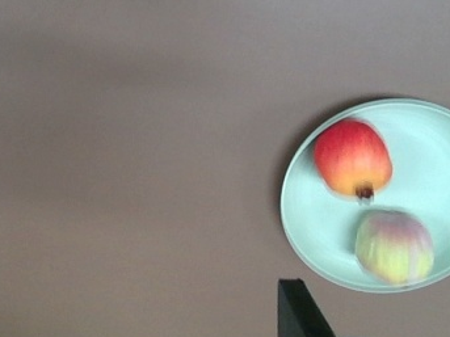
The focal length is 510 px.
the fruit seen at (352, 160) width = 69 mm
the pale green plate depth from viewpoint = 539 mm
